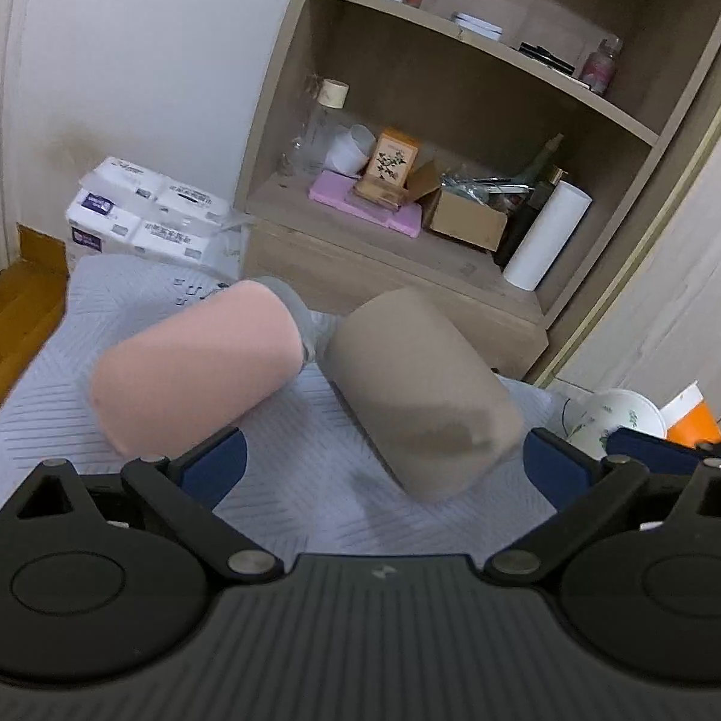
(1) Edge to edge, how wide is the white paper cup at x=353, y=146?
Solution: 6.7 centimeters
